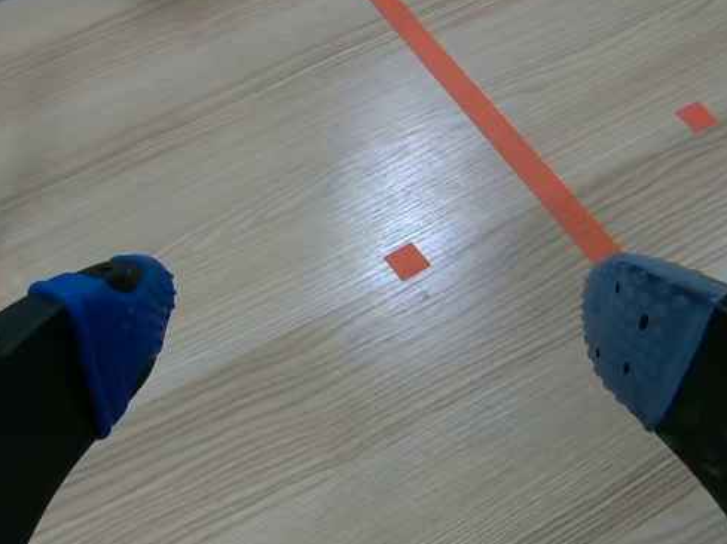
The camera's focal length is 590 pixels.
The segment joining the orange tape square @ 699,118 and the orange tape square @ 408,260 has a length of 21.5 centimetres.
